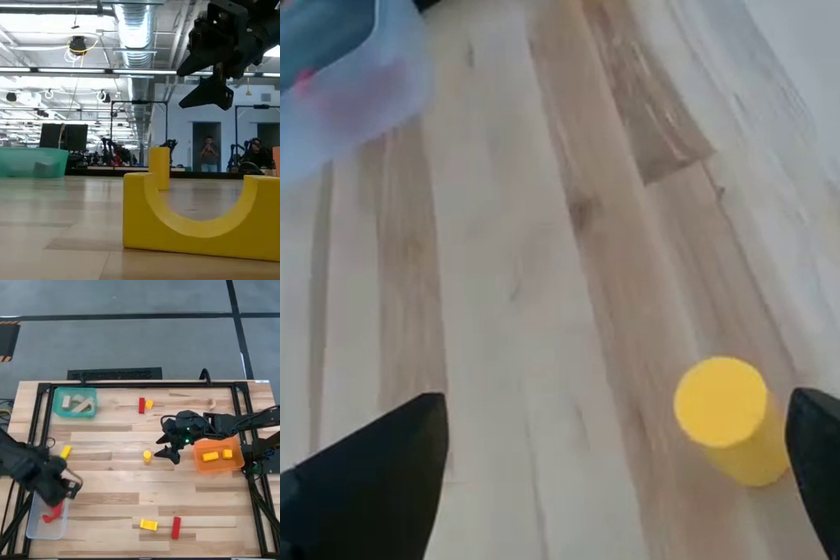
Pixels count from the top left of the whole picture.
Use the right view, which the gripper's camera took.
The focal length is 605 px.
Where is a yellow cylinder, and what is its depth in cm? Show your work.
Position in the image: (726, 418)
Endpoints: (695, 442), (771, 404)
Apparent size = sqrt((771 - 695)**2 + (442 - 404)**2) = 85 px
Real size ~ 2.6 cm
Depth = focal length * real size / apparent size = 605 * 2.6 / 85 = 18.5 cm
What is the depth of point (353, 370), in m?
0.362
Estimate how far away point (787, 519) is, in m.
0.221
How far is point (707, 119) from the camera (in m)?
0.321
